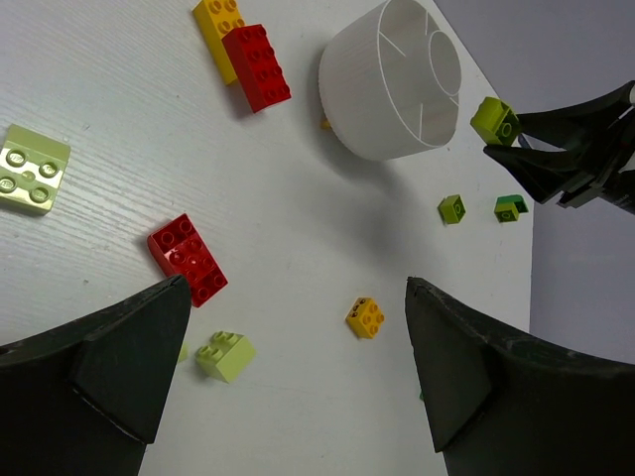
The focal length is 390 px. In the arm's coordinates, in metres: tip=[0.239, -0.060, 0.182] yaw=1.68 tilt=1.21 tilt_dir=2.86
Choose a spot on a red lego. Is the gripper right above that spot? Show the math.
Red lego: at (177, 247)
Where the gripper would land: (129, 292)
Error right in the picture ≈ 0.024 m
Error up in the picture ≈ 0.033 m
Picture right, in the arm's axes = (cos(yaw), sin(yaw)) = (cos(1.68), sin(1.68)) = (-0.109, 0.994)
Picture up, in the arm's axes = (-sin(yaw), cos(yaw)) = (-0.994, -0.109)
Move = error right × picture right + error up × picture up = 0.024 × (-0.109, 0.994) + 0.033 × (-0.994, -0.109) = (-0.035, 0.020) m
Target = tip + move = (0.239, -0.060) + (-0.035, 0.020) = (0.204, -0.040) m
Distance to move = √((-0.035)² + 0.020²) = 0.040 m
Lined up (within 0.02 m)? 0.040 ≥ 0.02, so no
